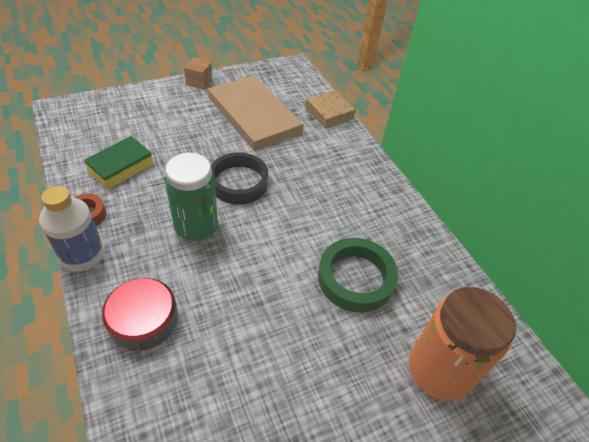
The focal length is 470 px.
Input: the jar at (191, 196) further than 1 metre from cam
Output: No.
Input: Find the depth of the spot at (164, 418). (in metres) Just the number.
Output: 0.516
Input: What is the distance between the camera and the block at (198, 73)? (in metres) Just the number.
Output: 0.884
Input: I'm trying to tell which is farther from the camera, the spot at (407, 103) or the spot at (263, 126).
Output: spot at (407, 103)
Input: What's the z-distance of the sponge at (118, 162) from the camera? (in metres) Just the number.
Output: 0.728
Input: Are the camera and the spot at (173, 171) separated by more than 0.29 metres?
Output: Yes.
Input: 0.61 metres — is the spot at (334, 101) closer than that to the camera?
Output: No.
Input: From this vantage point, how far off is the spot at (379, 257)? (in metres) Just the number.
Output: 0.651
